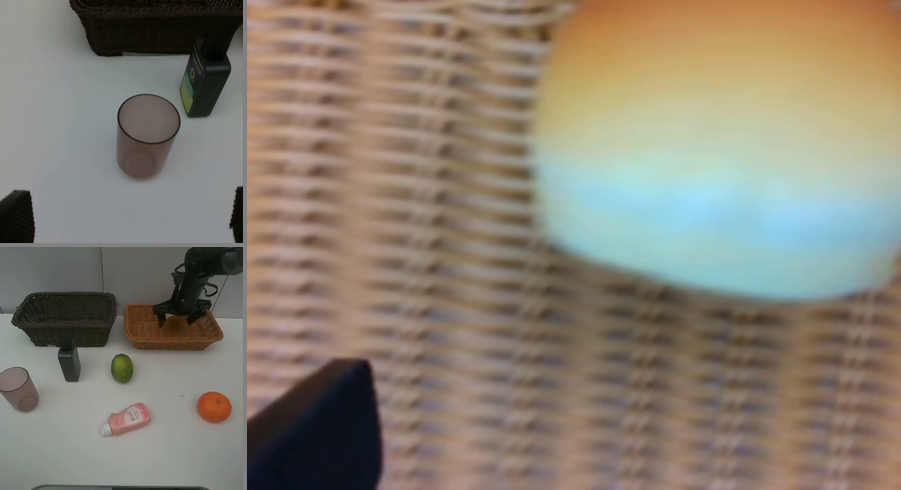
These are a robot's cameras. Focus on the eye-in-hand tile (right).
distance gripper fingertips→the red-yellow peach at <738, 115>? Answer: Around 4.7 centimetres, I'd say.
